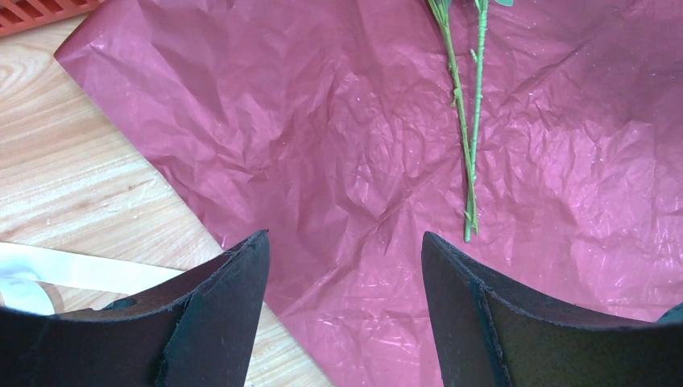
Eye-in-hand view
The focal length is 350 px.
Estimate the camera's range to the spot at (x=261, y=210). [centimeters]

30.3 cm

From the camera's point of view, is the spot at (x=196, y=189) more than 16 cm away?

yes

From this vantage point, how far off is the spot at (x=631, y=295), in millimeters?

351 mm

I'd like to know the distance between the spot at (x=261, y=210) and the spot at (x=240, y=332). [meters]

0.203 m

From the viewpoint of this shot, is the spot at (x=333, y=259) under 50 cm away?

yes

